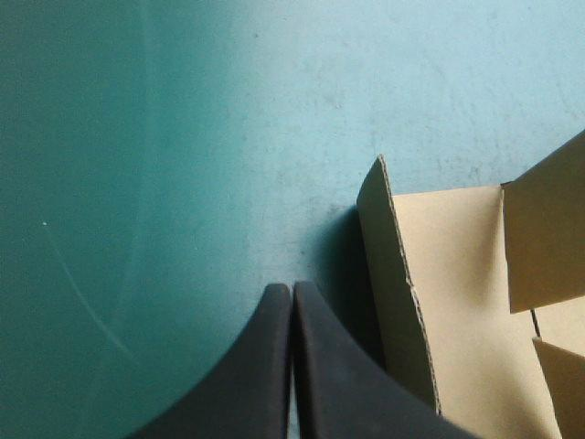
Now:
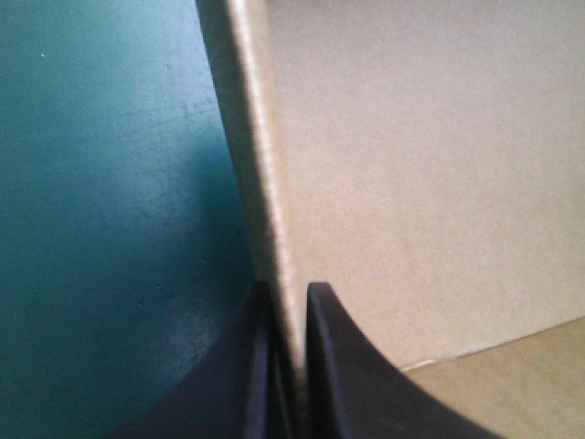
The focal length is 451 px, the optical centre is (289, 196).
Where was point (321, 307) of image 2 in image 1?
on the gripper
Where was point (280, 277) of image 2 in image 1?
moved
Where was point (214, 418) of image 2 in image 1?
on the gripper
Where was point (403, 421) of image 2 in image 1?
on the gripper
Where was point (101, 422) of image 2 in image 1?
out of view
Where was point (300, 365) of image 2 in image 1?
moved
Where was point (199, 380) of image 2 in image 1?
on the gripper
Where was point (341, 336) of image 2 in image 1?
on the gripper
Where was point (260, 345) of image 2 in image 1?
on the gripper
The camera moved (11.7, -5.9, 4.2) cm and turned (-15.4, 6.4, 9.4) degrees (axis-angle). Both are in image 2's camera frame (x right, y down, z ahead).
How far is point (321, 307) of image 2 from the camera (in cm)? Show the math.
Same point in image 1: it moves with the camera, so can't triangulate
Depth by eye ≈ 9.9 cm
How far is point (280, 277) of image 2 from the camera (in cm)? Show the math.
Same point in image 1: it moved, so can't triangulate
Depth by eye ≈ 9.8 cm
